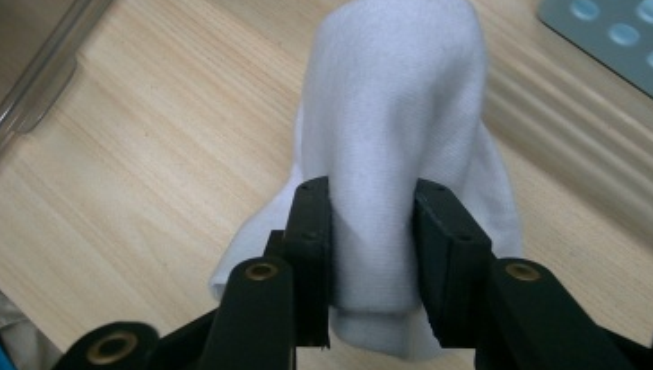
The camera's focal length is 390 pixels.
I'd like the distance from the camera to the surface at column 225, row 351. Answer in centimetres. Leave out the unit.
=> 5.2
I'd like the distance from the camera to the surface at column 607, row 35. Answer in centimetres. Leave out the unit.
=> 13.0
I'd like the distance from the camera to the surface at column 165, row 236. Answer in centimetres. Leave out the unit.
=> 16.8
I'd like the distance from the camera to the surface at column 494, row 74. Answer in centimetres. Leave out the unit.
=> 15.3
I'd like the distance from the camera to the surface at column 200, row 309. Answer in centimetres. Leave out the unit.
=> 16.3
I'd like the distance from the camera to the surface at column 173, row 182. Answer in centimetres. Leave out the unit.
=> 16.9
